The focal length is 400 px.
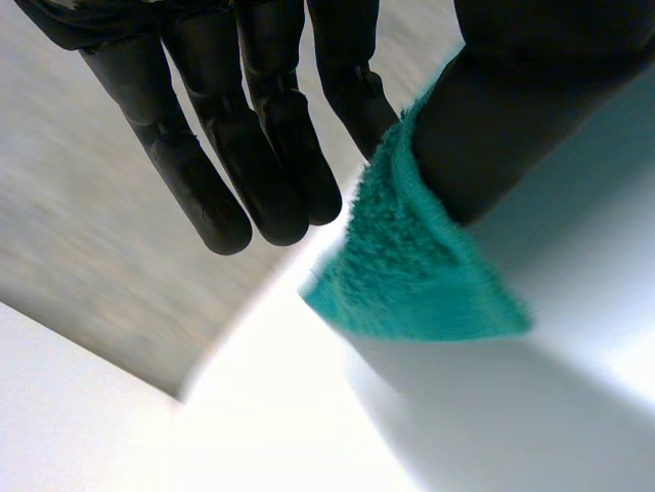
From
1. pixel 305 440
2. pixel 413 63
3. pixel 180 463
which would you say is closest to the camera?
pixel 305 440

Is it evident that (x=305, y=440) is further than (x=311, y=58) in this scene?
No

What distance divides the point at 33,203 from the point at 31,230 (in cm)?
3.3

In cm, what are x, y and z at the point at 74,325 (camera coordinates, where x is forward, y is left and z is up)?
(51.6, 32.9, -9.8)

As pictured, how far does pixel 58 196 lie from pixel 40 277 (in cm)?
10.4

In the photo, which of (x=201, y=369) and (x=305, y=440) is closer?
(x=305, y=440)

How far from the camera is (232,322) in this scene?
1.901ft

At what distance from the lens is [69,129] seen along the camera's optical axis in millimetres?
470

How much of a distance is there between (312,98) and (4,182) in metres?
0.39

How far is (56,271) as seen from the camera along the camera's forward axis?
1.633 ft

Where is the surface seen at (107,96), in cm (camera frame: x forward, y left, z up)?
(47.5, 26.3, 18.2)

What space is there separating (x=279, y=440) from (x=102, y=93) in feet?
1.43

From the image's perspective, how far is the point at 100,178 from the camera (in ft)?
1.61

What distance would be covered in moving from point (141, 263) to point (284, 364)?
255 mm

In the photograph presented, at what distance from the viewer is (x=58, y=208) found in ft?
1.59

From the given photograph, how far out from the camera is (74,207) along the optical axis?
19.25 inches

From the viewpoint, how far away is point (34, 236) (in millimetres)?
482

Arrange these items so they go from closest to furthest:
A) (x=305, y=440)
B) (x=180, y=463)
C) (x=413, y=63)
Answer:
(x=305, y=440), (x=180, y=463), (x=413, y=63)

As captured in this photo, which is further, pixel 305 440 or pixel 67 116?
pixel 67 116

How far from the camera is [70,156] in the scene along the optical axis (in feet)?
1.56

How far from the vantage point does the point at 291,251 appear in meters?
0.58

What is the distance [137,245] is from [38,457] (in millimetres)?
252

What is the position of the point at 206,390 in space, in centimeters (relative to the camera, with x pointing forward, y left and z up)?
(50.9, 15.6, -17.9)
